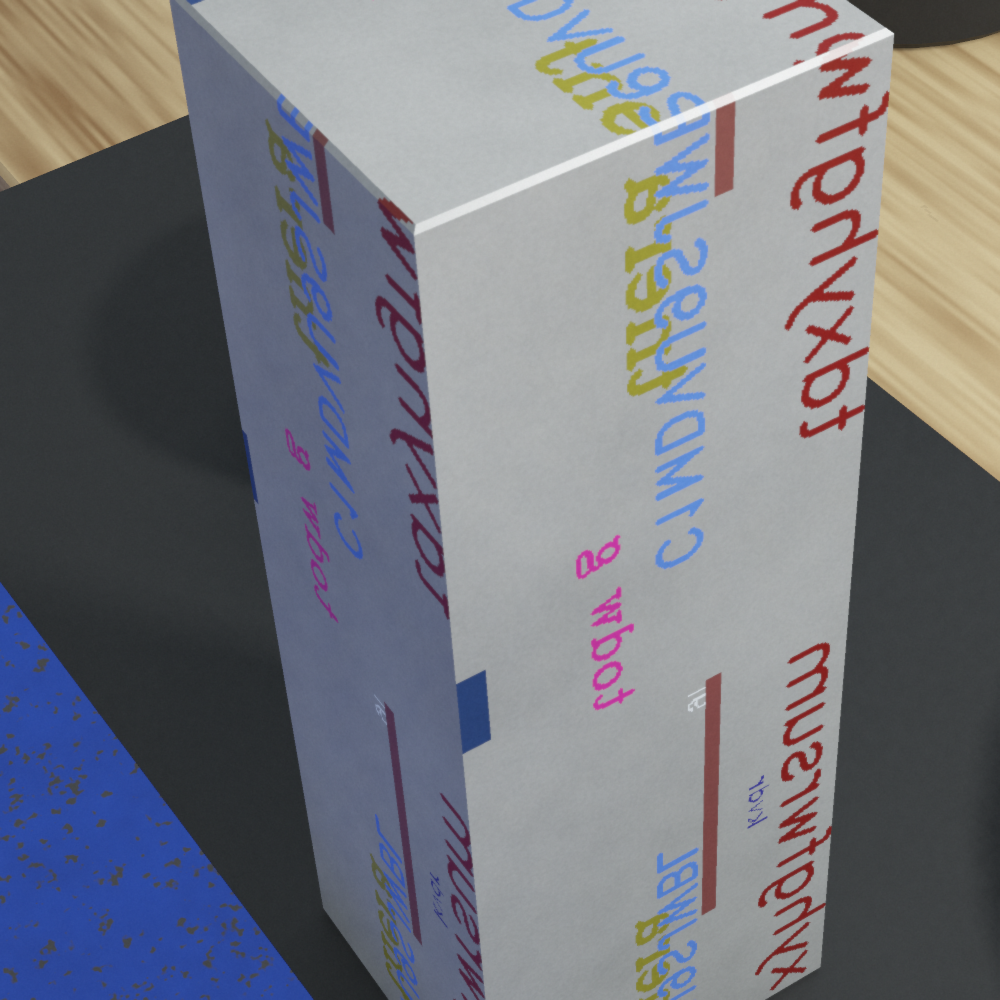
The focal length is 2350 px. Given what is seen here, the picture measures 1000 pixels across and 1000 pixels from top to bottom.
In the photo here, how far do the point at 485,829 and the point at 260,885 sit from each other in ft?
0.41

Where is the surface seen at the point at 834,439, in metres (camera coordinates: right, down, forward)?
(0.051, -0.009, 0.357)

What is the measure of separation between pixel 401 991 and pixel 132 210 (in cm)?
27.7

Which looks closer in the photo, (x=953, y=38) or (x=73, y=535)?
(x=73, y=535)

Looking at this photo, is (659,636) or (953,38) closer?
(659,636)

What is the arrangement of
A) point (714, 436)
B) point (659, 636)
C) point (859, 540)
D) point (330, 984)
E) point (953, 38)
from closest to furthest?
1. point (714, 436)
2. point (659, 636)
3. point (330, 984)
4. point (859, 540)
5. point (953, 38)

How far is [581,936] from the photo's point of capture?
402 millimetres

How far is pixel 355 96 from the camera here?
11.99 inches

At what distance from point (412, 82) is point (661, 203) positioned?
0.04 m

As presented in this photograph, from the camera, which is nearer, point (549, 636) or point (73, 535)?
point (549, 636)

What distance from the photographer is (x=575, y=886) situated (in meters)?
0.39

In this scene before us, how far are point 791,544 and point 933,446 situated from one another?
0.20 meters

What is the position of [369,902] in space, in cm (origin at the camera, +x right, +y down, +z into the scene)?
(-2.4, 7.5, 43.9)

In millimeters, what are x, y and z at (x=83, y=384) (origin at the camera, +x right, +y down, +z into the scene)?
(-105, -29, 595)

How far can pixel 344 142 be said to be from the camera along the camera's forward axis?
29.7cm

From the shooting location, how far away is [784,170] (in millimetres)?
314

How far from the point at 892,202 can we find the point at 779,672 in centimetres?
27.5

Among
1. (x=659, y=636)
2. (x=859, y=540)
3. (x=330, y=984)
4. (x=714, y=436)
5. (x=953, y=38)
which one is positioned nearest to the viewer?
(x=714, y=436)

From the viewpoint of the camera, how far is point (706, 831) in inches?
15.91

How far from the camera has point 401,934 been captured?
0.43 metres

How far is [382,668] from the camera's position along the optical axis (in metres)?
0.37

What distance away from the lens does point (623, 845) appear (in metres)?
0.39

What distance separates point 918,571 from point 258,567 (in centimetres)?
15.1
